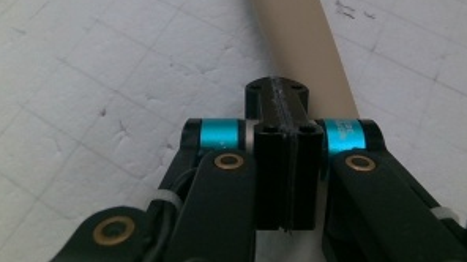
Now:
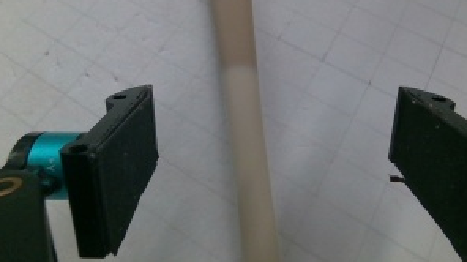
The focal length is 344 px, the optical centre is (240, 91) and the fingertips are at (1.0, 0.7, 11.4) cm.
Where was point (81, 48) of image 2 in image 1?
[153, 102]
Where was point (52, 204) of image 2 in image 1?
out of view
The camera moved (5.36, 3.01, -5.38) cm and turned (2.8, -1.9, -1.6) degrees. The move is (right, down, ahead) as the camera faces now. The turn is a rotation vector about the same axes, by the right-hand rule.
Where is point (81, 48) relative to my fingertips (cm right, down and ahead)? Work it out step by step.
In image 1: (153, 102)
Lens distortion: small
Without the rotation = (153, 102) rotated by (-2.8, 1.9, 1.6) degrees = (164, 116)
Shift in x = 164 - 81 = 83 px
Pixels from centre = 164 - 240 = -76 px
Depth = (focal length * move right - pixels from centre * move ahead) / shift = (344 * 5.36 - (-76) * (-5.38)) / 83 = (1843.84 - 408.88) / 83 = 1434.96 / 83 = 17.3 cm
Right of the camera = (x - centre x) * depth / focal length = (81 - 240) * 17.3 / 344 = -8.0 cm
Down from the camera = (y - centre y) * depth / focal length = (48 - 91) * 17.3 / 344 = -2.2 cm
From the fingertips = (right, down, depth) - fingertips = (-8.0, -2.2, 17.3) - (1.0, 0.7, 11.4) = (-9.0, -2.9, 5.9) cm
Between the fingers? no
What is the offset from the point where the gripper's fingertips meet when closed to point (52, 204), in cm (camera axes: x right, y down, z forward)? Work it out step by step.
In image 1: out of view, so can't triangulate
Depth by eye ~ 13.1 cm
Right of the camera = (x - centre x) * depth / focal length = (52 - 240) * 13.1 / 344 = -7.2 cm
Down from the camera = (y - centre y) * depth / focal length = (204 - 91) * 13.1 / 344 = 4.3 cm
From the fingertips = (right, down, depth) - fingertips = (-7.2, 4.3, 13.1) - (1.0, 0.7, 11.4) = (-8.2, 3.6, 1.7) cm
Between the fingers? no
